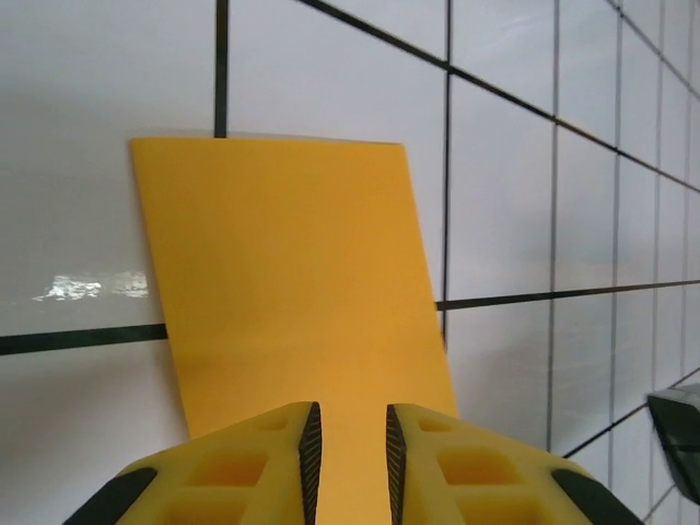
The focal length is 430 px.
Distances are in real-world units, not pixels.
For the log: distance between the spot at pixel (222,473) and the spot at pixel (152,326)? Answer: 49 mm
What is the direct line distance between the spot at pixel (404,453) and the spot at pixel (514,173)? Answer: 182 mm
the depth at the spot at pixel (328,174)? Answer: 141 mm
